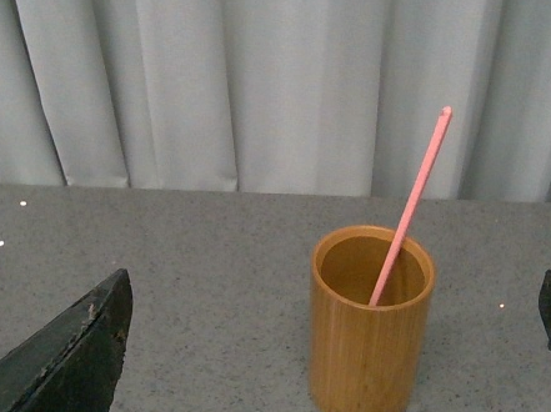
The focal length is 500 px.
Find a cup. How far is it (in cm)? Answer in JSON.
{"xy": [364, 346], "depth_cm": 31.4}
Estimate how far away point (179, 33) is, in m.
0.520
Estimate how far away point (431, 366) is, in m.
0.411
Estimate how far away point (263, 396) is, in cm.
38.7
